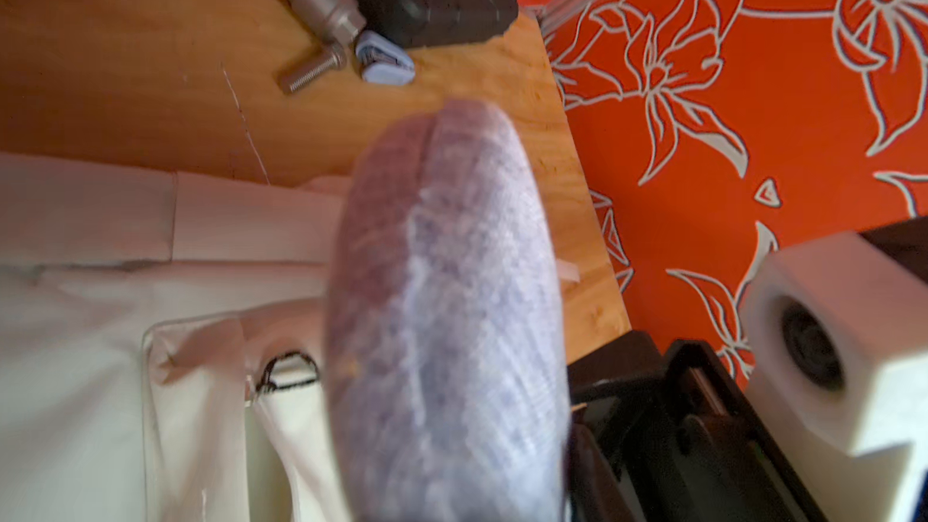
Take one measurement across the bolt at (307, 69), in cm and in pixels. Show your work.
Physical size ≈ 6.4 cm
Opposite edges: (279, 84), (344, 51)
Size in the image = √((344 - 279)² + (84 - 51)²) = 73 px
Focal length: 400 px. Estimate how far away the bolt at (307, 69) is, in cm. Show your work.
Depth = focal length · physical size / size in the image = 400 · 6.4 / 73 = 35.1 cm
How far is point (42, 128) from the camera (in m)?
0.214
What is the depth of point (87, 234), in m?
0.184
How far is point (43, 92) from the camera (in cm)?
21.8
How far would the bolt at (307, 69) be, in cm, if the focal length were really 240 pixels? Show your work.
Depth = focal length · physical size / size in the image = 240 · 6.4 / 73 = 21.0 cm
